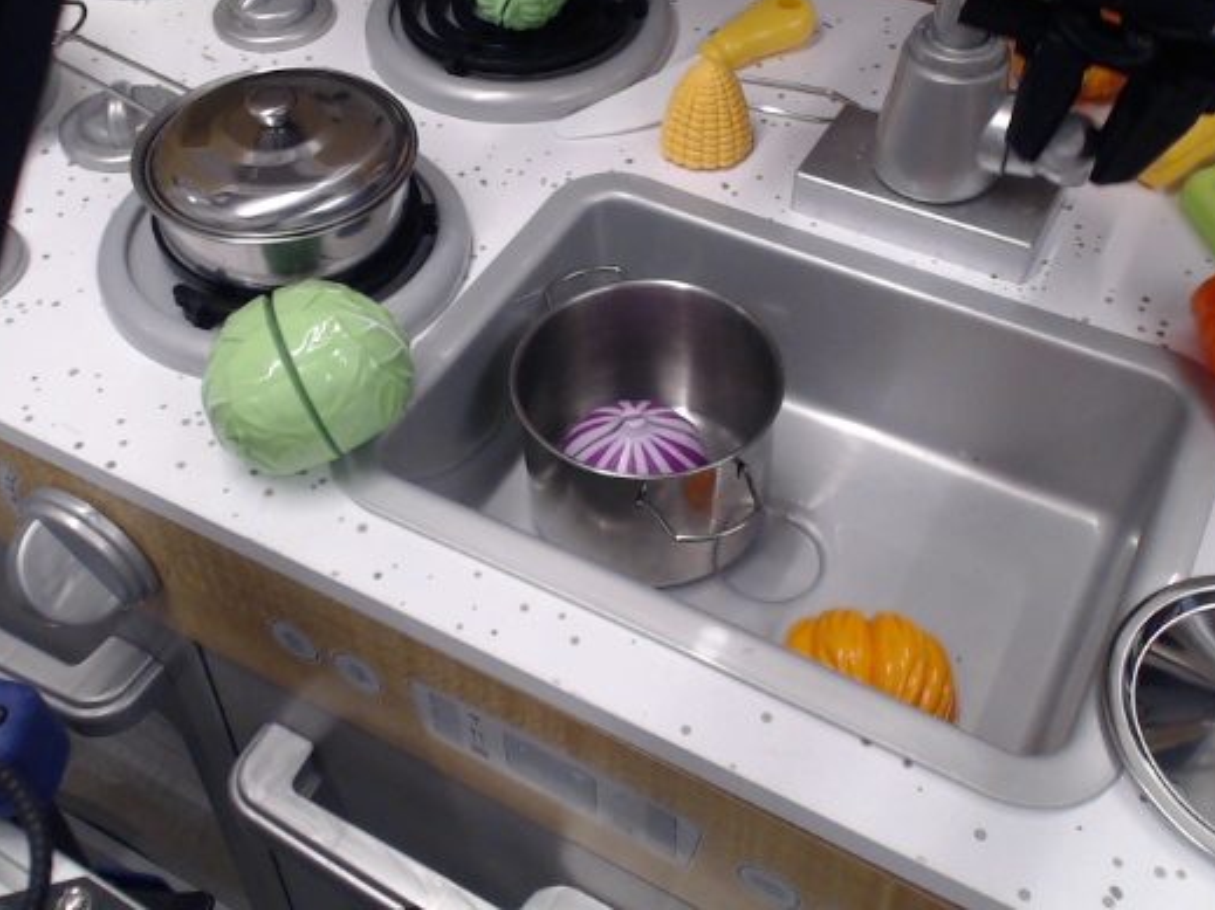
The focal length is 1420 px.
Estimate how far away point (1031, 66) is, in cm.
42.7
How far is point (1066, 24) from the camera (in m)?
0.41
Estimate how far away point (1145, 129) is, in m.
0.43
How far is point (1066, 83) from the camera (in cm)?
42.2
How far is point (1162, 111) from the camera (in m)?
0.42
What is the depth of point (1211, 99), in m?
0.41
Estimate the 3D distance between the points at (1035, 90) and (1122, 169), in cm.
4.2
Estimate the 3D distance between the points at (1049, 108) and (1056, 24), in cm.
2.8
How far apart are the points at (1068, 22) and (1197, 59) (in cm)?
3.8
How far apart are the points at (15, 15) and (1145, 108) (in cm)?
37.1
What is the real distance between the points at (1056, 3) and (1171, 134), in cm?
5.3
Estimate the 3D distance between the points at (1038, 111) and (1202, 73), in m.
0.05
